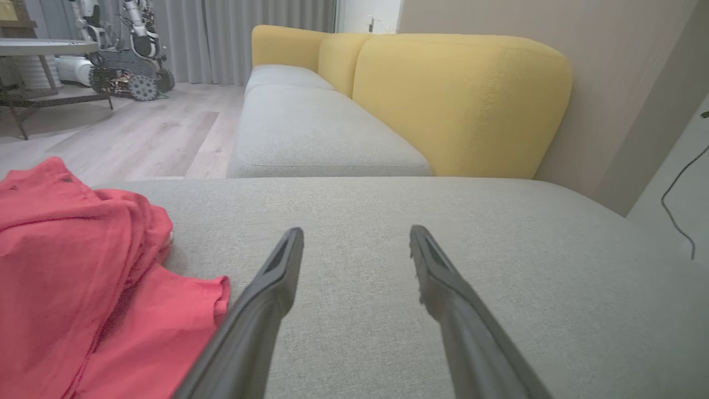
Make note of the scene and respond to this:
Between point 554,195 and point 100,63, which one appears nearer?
point 554,195

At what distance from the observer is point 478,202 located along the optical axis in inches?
19.45

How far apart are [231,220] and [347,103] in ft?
3.50

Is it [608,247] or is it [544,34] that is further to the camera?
[544,34]

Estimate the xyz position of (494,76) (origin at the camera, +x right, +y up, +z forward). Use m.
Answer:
(0.352, 0.338, 0.670)

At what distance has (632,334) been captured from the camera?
11.64 inches

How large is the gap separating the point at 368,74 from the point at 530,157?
3.024 feet

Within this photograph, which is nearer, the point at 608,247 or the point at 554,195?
the point at 608,247

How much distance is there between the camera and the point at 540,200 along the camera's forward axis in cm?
55.7

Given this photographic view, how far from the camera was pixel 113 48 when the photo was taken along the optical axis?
220.2 cm

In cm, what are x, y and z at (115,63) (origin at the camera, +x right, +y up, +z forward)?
(-200.8, 124.1, 216.5)

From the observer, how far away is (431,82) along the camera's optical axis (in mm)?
868

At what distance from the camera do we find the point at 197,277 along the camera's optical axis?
10.80 inches

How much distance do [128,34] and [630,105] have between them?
10.934 ft

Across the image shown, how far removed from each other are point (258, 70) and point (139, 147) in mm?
1096

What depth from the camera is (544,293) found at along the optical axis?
12.50 inches

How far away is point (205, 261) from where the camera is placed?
29.5 centimetres

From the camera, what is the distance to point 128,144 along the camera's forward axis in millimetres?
1432

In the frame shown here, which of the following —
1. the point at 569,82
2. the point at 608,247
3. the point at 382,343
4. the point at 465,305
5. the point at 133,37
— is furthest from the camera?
the point at 133,37

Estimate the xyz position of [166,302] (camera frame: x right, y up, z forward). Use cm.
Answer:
(-15.8, -7.7, 22.2)

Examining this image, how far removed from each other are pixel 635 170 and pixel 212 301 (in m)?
1.04

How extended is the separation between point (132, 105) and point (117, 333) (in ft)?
8.59

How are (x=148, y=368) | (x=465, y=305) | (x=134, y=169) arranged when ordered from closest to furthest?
1. (x=465, y=305)
2. (x=148, y=368)
3. (x=134, y=169)
